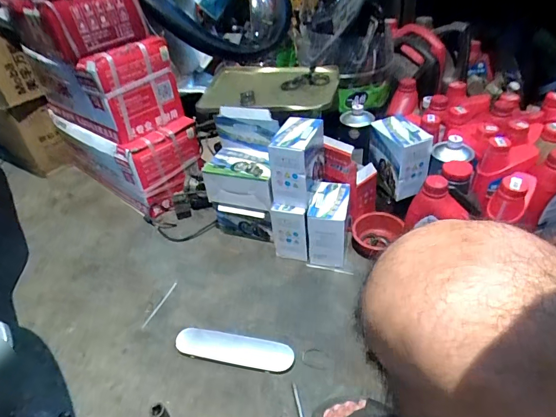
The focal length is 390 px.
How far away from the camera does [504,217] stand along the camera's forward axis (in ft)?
2.313

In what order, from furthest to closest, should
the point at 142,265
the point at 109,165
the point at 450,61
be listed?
the point at 450,61, the point at 109,165, the point at 142,265

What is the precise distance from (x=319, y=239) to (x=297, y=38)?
86.2 centimetres

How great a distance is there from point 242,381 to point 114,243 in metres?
0.544

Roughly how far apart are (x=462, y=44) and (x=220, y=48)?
2.646 ft

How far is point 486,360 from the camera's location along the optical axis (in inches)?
6.73

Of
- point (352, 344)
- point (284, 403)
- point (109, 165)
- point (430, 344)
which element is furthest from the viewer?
point (109, 165)

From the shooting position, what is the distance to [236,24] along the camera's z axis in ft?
4.201

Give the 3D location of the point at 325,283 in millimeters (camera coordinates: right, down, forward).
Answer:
(102, 161, 835)

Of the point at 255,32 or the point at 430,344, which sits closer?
the point at 430,344

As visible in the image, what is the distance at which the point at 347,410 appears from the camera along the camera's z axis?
593 millimetres

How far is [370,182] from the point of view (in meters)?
0.907

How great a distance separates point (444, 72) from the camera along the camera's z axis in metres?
1.268

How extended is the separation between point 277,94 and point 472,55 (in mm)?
790

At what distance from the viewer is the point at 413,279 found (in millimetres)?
202

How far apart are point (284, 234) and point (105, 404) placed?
46.1 cm

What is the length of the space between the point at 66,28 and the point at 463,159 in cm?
89.3

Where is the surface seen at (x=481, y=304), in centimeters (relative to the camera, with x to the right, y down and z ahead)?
(9.1, 4.3, 17.4)

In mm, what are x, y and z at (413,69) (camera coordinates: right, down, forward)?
(427, -438, 1227)

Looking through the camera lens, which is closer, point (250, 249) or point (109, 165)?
point (250, 249)

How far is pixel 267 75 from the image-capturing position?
40.48 inches

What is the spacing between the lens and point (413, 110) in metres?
1.098

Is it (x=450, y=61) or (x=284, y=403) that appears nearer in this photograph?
(x=284, y=403)
